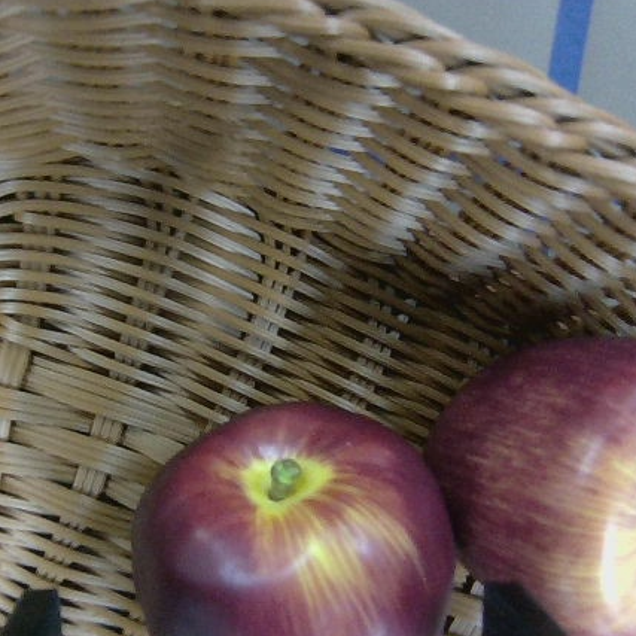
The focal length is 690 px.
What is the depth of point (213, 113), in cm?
17.0
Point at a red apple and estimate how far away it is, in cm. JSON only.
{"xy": [294, 545], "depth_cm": 14.3}
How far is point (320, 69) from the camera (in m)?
0.15
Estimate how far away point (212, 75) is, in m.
0.16
